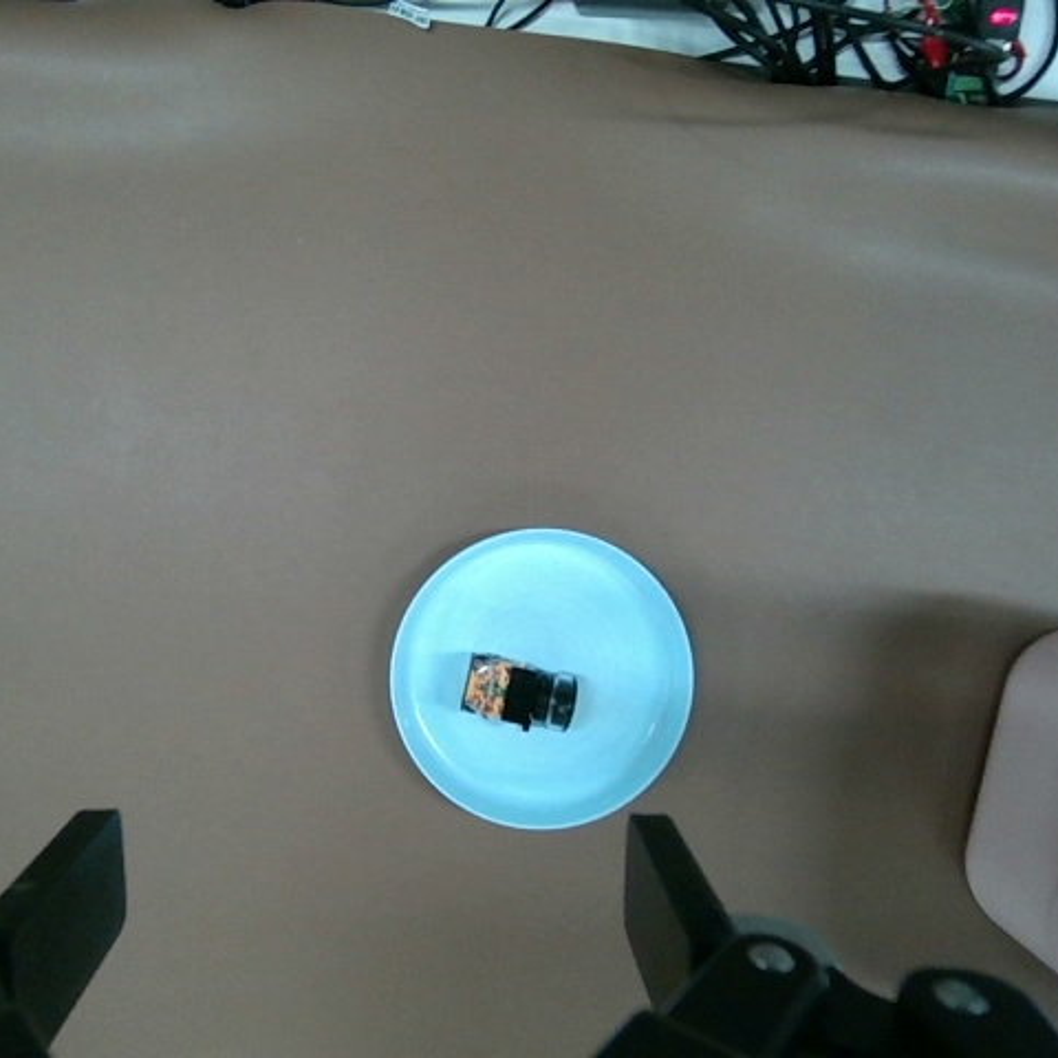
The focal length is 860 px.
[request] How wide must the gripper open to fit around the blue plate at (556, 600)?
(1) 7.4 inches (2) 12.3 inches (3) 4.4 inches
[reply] (1) 7.4 inches
